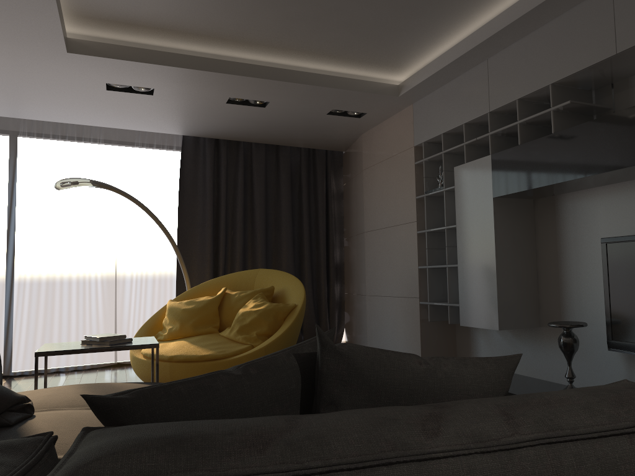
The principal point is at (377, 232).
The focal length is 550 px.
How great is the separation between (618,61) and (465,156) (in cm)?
142

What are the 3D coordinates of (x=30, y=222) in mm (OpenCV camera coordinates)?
(-3558, -106, 5587)

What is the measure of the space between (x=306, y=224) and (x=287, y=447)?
6.05 metres

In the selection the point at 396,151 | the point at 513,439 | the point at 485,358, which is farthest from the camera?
the point at 396,151

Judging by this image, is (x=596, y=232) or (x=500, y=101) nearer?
(x=596, y=232)

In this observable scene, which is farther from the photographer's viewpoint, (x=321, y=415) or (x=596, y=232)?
(x=596, y=232)

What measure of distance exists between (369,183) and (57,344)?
3.50m

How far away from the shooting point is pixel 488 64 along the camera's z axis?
405 cm

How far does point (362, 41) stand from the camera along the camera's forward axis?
4.15m

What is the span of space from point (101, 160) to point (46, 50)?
2413mm

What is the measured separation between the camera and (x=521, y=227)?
4078 mm

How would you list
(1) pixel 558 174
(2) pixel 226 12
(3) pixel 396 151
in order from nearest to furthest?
(1) pixel 558 174 < (2) pixel 226 12 < (3) pixel 396 151

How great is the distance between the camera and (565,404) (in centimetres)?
91

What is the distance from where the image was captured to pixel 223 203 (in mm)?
6244

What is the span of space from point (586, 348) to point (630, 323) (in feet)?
1.78

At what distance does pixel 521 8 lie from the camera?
134 inches

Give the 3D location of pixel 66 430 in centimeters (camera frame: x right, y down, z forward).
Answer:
(-100, 63, 175)

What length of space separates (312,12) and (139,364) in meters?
2.90

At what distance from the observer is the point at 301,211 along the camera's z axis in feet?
22.2

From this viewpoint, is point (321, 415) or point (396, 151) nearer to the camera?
point (321, 415)

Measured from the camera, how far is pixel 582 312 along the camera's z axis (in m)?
3.70

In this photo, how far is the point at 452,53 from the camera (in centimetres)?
409

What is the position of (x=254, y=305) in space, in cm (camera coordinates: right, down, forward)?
(-99, 59, 439)
